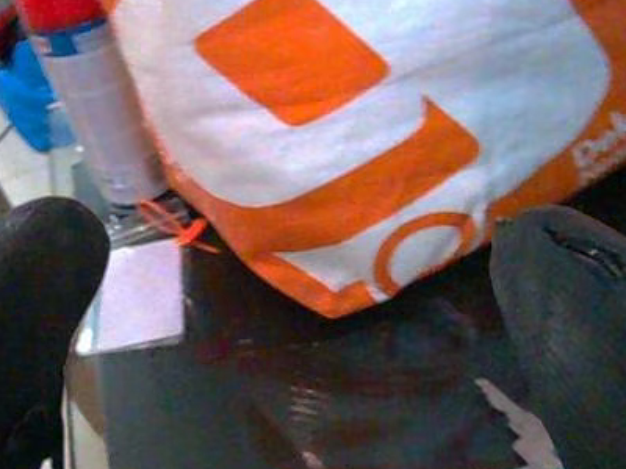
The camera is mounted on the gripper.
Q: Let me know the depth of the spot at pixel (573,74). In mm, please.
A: about 293 millimetres
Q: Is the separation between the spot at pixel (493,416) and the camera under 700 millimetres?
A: yes
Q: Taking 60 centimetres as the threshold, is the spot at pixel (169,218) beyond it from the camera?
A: no
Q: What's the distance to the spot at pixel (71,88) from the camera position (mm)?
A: about 359 millimetres
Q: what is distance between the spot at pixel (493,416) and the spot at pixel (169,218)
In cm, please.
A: about 22.9 centimetres
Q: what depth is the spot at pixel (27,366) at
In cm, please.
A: about 7.2 centimetres
